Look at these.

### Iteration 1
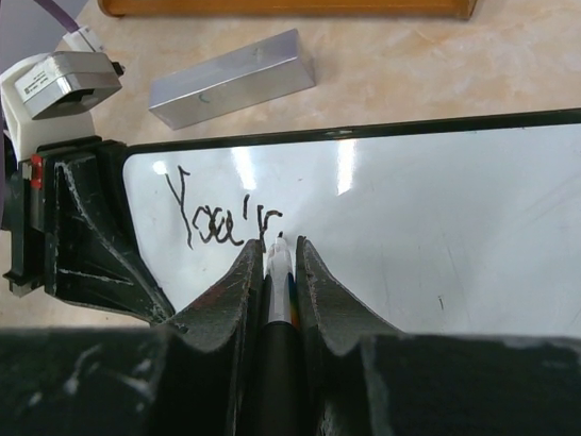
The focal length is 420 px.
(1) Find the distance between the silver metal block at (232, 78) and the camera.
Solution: 0.393 meters.

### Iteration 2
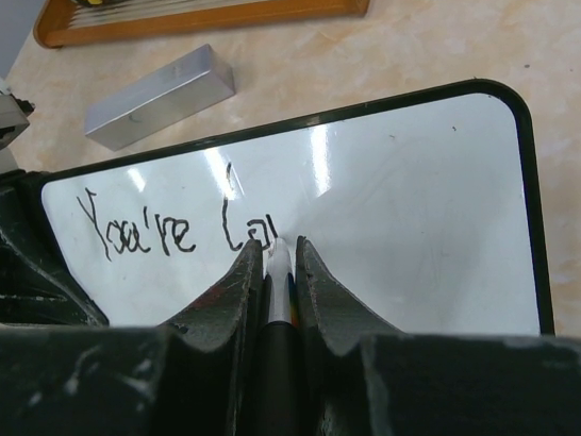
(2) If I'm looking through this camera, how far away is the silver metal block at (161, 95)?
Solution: 0.415 meters.
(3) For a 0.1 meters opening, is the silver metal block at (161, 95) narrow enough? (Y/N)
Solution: Y.
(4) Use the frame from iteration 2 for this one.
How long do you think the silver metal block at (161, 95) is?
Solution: 0.174 meters.
